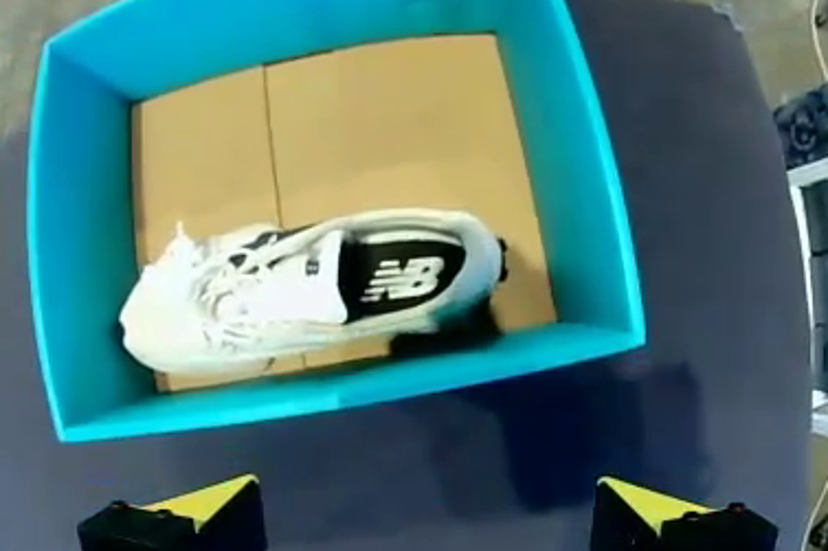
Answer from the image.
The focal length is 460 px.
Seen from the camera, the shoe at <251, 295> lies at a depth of 26.9 centimeters.
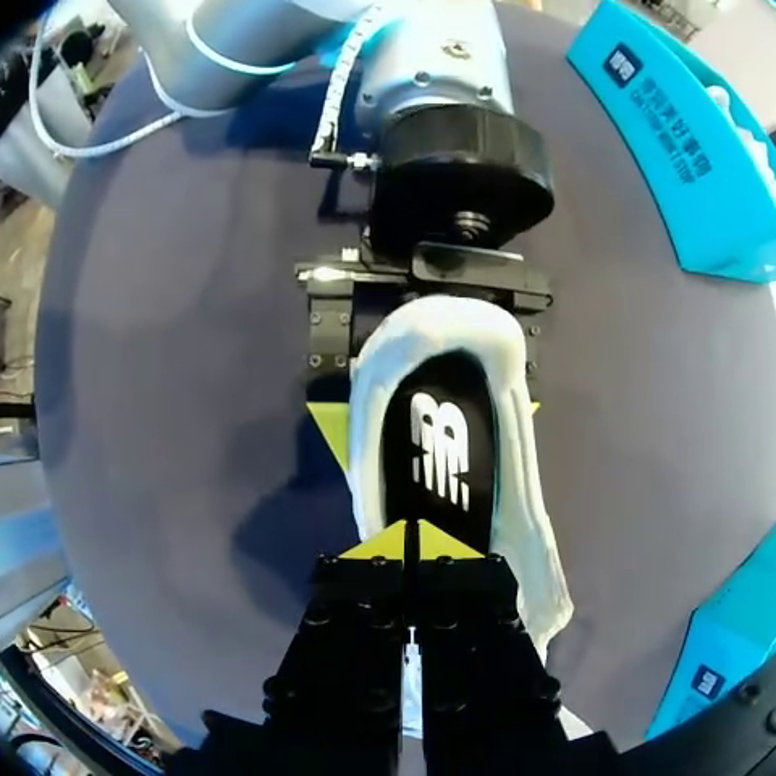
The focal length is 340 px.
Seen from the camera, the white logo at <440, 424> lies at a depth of 16.8 centimeters.
